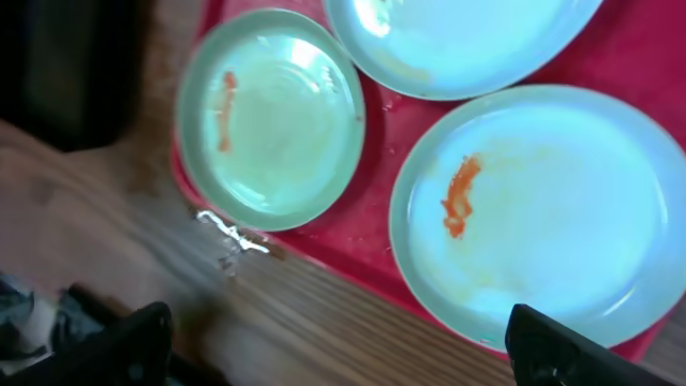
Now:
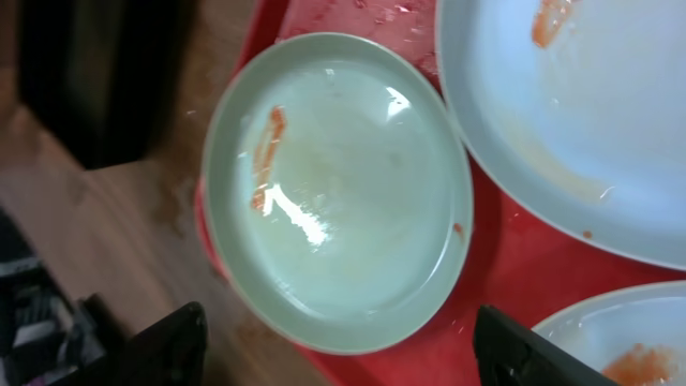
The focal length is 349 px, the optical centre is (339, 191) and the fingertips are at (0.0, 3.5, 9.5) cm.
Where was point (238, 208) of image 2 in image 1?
[207, 153]
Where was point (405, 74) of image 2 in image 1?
[312, 29]
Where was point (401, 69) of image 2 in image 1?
[310, 26]
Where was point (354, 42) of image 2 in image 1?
[276, 13]
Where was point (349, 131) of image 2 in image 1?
[283, 76]
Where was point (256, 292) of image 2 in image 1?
[231, 208]
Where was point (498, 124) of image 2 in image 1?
[370, 48]
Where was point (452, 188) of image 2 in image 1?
[351, 94]
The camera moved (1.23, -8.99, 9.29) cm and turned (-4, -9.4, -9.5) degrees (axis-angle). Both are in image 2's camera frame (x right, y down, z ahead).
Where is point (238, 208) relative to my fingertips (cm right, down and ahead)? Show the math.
Match in image 1: (207, 153)
Lens distortion: small
Corrected for the turn = (207, 153) rotated by (4, 9.4, 9.5) degrees = (277, 114)
Disparity in y = 114 - 208 = -94 px
Pixels from centre = 114 - 191 = -77 px
Depth = (focal length × move down - pixels from centre × move ahead) / disparity = (349 × (-8.99) - (-77) × 9.29) / (-94) = (-3137.51 - (-715.33)) / (-94) = -2422.18 / (-94) = 25.8 cm
Right of the camera = (x - centre x) × depth / focal length = (238 - 339) × 25.8 / 349 = -7.5 cm
Down from the camera = (y - centre y) × depth / focal length = (208 - 191) × 25.8 / 349 = 1.3 cm
From the fingertips = (right, down, depth) - fingertips = (-7.5, 1.3, 25.8) - (0.0, 3.5, 9.5) = (-7.5, -2.2, 16.3) cm
Between the fingers? no
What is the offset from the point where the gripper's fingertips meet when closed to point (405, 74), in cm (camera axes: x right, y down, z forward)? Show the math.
Match in image 1: (312, 29)
Lens distortion: small
Corrected for the turn = (312, 29) rotated by (4, 9.4, 9.5) degrees = (400, 0)
Disparity in y = 0 - 74 = -74 px
Pixels from centre = 0 - 191 = -191 px
Depth = (focal length × move down - pixels from centre × move ahead) / disparity = (349 × (-8.99) - (-191) × 9.29) / (-74) = (-3137.51 - (-1774.39)) / (-74) = -1363.12 / (-74) = 18.4 cm
Right of the camera = (x - centre x) × depth / focal length = (405 - 339) × 18.4 / 349 = 3.5 cm
Down from the camera = (y - centre y) × depth / focal length = (74 - 191) × 18.4 / 349 = -6.2 cm
From the fingertips = (right, down, depth) - fingertips = (3.5, -6.2, 18.4) - (0.0, 3.5, 9.5) = (3.5, -9.7, 8.9) cm
Between the fingers? no
